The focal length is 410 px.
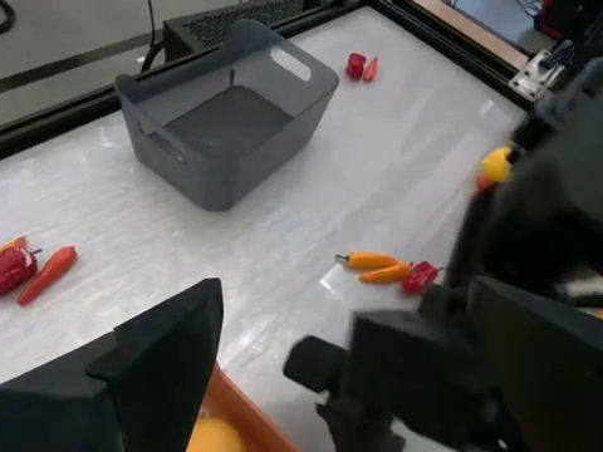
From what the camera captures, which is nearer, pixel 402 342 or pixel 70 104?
pixel 402 342

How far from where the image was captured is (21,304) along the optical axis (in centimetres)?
30.5

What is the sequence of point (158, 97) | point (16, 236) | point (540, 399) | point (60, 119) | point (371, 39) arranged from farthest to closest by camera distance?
point (371, 39) > point (158, 97) > point (60, 119) > point (16, 236) > point (540, 399)

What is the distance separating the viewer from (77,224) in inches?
14.03

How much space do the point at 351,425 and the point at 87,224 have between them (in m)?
0.285

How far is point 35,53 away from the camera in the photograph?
1722 mm

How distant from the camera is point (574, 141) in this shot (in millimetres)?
132

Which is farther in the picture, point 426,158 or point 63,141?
point 426,158

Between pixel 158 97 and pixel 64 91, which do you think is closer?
pixel 158 97

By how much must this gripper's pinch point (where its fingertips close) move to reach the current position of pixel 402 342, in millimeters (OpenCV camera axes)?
(24, 21, 34)

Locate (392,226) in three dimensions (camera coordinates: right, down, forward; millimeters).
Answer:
(99, 1, 440)

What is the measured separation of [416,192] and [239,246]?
22.4 centimetres

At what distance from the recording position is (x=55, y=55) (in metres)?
1.741

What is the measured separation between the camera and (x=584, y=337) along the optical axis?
0.223 ft

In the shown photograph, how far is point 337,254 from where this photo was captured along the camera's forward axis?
403 millimetres

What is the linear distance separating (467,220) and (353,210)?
0.229m

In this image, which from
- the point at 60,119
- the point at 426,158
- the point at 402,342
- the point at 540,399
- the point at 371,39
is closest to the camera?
the point at 540,399

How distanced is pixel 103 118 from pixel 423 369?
41.7cm

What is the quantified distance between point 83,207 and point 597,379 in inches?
15.38

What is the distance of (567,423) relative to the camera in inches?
2.79

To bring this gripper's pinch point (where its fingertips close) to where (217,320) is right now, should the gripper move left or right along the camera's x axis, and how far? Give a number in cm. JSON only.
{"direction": "left", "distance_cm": 3.2}

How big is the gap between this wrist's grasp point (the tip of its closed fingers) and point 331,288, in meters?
0.274

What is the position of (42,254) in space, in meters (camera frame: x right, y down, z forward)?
(-0.213, 0.023, 0.334)

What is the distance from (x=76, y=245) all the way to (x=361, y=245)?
26.2cm

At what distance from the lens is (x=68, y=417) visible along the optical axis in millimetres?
51

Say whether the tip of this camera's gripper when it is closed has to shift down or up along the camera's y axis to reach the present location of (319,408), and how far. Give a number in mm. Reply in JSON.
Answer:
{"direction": "down", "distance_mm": 75}

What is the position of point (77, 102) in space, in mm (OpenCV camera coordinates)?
(-228, -126, 416)
